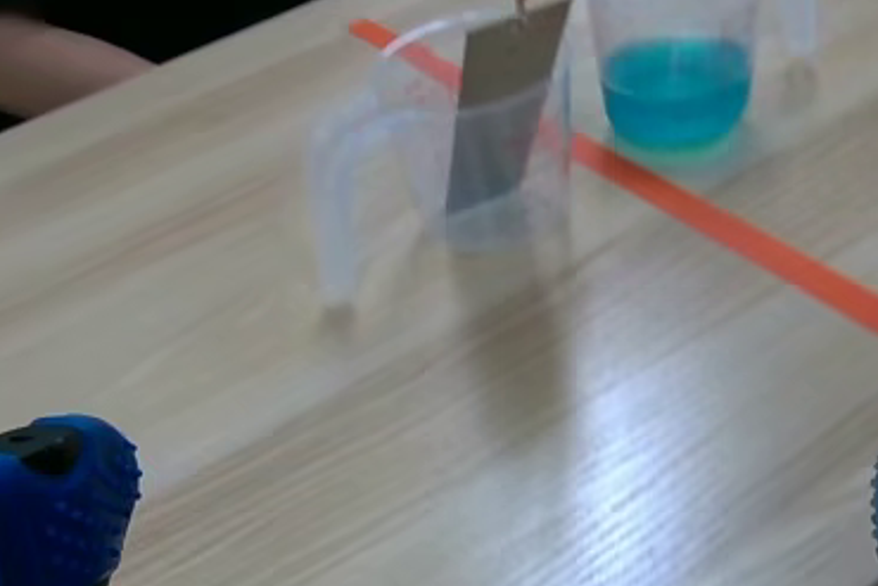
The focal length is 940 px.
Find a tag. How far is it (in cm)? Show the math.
Location: (511, 53)
Edge pixels: (471, 208), (519, 17)
Size in pixels = sqrt((519 - 471)^2 + (208 - 17)^2) = 197 px
Physical size ≈ 8.5 cm
Distance = focal length * physical size / size in pixels = 940 * 8.5 / 197 = 40.6 cm
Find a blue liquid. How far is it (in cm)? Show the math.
Location: (675, 91)
Edge pixels: (603, 93), (748, 93)
Size in pixels = 748 - 603 = 145 px
Physical size ≈ 7.3 cm
Distance = focal length * physical size / size in pixels = 940 * 7.3 / 145 = 47.3 cm
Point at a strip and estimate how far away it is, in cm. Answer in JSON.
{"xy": [869, 309], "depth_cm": 38.9}
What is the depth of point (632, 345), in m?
0.398
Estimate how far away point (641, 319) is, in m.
0.409
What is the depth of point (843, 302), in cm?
39.4
